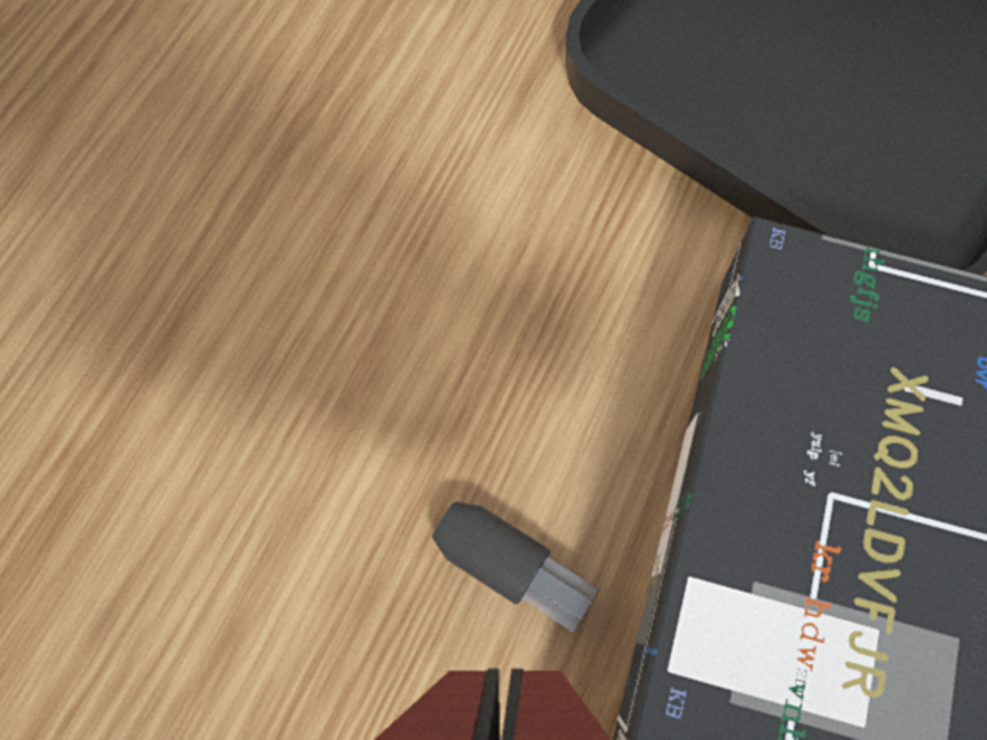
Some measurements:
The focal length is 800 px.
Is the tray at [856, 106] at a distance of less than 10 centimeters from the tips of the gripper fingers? no
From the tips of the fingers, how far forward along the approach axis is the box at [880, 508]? 4.5 centimeters more.
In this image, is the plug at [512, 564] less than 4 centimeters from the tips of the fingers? no
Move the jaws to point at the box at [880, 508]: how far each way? Needs 7.6 centimeters to the right and 1.6 centimeters up to point at the box at [880, 508].
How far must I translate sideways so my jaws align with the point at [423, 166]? About 3.3 centimeters to the left, I think.
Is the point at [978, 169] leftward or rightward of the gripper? I'm going with right.
